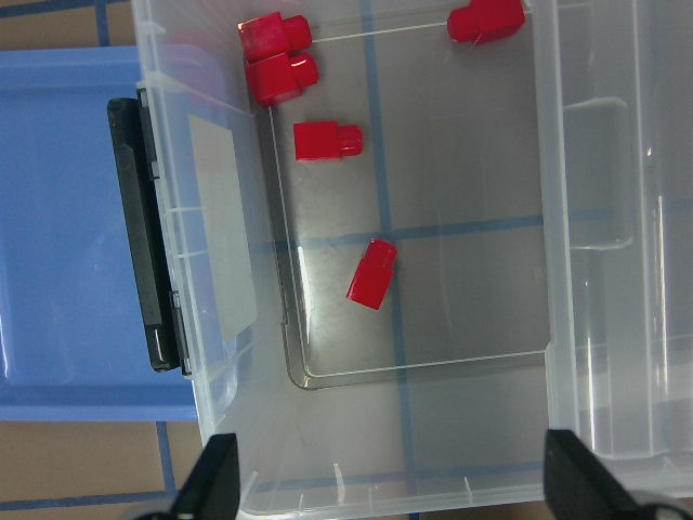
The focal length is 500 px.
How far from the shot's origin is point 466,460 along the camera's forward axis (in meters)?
0.486

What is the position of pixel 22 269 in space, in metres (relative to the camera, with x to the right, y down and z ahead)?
(-0.313, 0.007, 0.479)

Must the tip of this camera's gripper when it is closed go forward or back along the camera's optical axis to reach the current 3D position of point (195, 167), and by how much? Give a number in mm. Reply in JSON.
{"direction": "forward", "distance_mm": 158}

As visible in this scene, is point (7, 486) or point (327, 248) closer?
point (327, 248)

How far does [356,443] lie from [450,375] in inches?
4.44

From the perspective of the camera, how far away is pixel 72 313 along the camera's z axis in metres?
0.482

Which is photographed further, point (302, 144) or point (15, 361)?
point (15, 361)

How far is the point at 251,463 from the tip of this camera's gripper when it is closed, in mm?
241

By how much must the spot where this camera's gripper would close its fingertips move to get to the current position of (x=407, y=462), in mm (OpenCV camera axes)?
(44, 137, 327)

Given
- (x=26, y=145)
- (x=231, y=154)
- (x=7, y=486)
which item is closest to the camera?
(x=231, y=154)

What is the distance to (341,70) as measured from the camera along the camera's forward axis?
448mm

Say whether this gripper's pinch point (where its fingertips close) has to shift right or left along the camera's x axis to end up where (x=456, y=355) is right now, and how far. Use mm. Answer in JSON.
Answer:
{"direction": "right", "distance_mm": 89}

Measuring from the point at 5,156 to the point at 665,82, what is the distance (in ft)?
1.981

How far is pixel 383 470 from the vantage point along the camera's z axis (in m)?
0.489

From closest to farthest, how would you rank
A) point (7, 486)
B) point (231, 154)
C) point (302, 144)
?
point (231, 154)
point (302, 144)
point (7, 486)

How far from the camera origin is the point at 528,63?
0.444 metres

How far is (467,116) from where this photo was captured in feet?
1.478

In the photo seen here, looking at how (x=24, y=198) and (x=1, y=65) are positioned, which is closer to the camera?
(x=1, y=65)

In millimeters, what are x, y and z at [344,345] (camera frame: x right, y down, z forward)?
(-4, 79, 476)

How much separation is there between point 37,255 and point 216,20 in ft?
0.920

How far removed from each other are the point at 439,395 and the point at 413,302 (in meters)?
0.094

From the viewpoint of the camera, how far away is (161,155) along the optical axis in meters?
0.297

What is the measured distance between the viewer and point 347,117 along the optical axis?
17.81 inches

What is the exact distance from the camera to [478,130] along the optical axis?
452mm

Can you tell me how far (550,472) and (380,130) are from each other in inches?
14.21

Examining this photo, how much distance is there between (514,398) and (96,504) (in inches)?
16.85

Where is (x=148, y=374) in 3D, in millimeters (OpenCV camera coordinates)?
(-194, 108, 485)
